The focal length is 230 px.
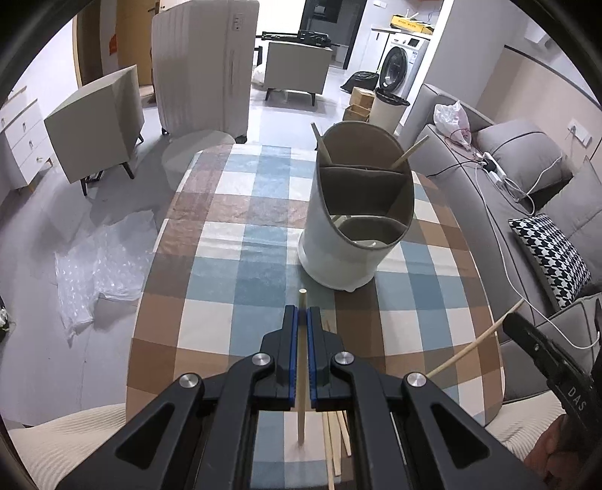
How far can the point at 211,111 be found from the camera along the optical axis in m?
0.763

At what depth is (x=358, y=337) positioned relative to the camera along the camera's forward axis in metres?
0.267

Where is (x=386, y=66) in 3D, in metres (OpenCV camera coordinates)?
(0.759, -1.611, 1.526)

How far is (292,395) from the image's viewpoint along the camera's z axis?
62 mm

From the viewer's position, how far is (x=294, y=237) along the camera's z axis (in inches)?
13.37

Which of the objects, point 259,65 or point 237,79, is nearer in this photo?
point 237,79

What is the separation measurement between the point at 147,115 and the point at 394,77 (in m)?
1.924

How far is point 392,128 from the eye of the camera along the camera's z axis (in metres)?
1.358

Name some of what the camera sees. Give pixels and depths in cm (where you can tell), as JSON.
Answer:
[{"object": "white round utensil holder", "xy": [339, 241], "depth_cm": 21.9}, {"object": "checked tablecloth", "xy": [241, 264], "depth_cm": 30.0}, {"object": "white suitcase", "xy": [203, 71], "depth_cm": 60.5}, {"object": "houndstooth cushion", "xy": [553, 256]}, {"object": "grey sofa", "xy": [489, 196], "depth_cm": 58.9}]

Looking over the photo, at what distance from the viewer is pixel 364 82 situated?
176.6cm

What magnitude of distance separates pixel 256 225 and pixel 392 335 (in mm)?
248

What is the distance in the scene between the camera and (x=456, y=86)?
107.8 centimetres

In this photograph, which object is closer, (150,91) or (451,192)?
(451,192)

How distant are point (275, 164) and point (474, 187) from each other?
0.666 metres

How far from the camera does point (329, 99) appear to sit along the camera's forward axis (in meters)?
1.705

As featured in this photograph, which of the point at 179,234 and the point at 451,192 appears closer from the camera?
the point at 179,234

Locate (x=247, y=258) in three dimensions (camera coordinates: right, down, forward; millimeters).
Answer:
(-72, 18, 306)

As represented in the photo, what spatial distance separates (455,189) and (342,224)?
0.739 metres
